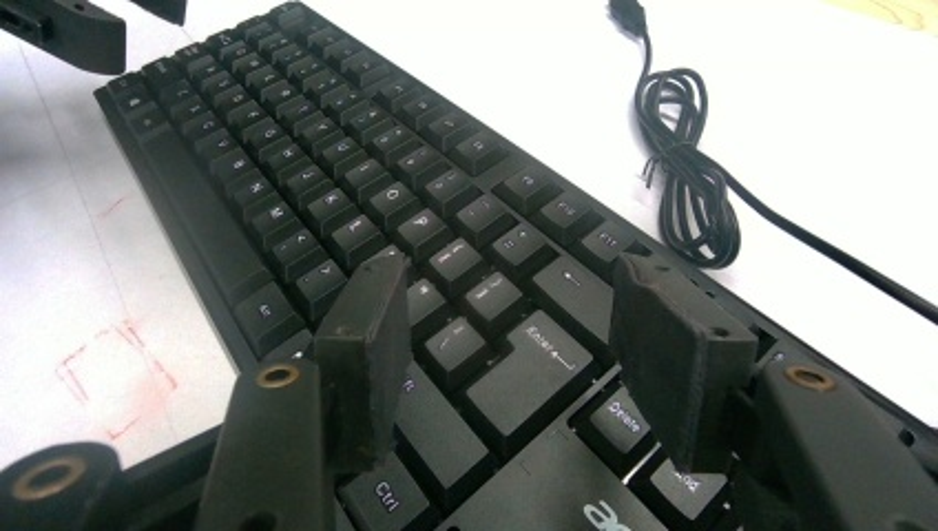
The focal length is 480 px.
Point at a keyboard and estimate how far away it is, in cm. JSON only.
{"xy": [315, 167], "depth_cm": 19.1}
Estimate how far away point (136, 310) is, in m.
0.182
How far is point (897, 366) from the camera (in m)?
0.146
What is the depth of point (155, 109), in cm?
23.3
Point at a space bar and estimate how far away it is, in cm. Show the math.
Location: (233, 262)
Edge pixels: (183, 227), (221, 204)
Span in pixels = √((221 - 183)² + (227 - 204)²) = 44 px
Physical span ≈ 1.6 cm
Distance from the camera = focal length × physical span / span in pixels = 480 × 1.6 / 44 = 17.5 cm
